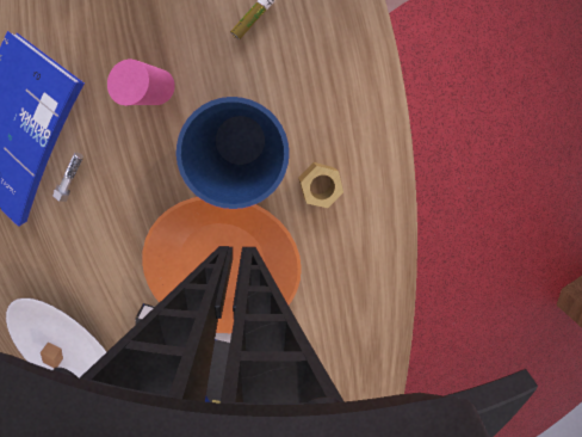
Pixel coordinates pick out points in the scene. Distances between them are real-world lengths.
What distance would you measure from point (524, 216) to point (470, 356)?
785 mm

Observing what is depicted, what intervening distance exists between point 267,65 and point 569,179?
62.17 inches

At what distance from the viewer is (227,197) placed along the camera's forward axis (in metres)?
0.184

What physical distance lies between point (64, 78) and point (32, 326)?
0.333 m

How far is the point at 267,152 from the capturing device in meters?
0.220

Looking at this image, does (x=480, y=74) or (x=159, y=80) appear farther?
(x=480, y=74)

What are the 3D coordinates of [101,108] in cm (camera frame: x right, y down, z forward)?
(-16.4, -9.6, 21.4)

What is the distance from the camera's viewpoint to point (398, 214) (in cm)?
27.8

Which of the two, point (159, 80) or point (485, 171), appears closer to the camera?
point (159, 80)

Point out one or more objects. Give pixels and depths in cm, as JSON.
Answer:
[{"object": "nut", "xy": [329, 192], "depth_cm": 25.3}, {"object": "plate", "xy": [208, 231], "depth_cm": 26.1}, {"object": "battery", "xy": [252, 16], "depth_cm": 19.5}, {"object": "cylinder", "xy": [140, 84], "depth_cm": 16.0}, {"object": "bolt", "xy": [68, 179], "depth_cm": 22.2}, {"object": "book", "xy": [18, 124], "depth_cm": 19.2}]

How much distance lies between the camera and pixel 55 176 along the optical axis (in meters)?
0.229

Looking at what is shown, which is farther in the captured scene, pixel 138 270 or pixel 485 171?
pixel 485 171

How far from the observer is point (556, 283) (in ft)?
4.062

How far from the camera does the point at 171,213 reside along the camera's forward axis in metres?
0.233

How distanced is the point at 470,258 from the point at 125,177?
1.221m

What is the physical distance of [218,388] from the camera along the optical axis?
1.015 feet

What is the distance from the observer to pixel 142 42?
0.199 metres

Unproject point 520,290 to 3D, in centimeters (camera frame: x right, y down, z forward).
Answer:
(116.5, 37.6, 119.3)
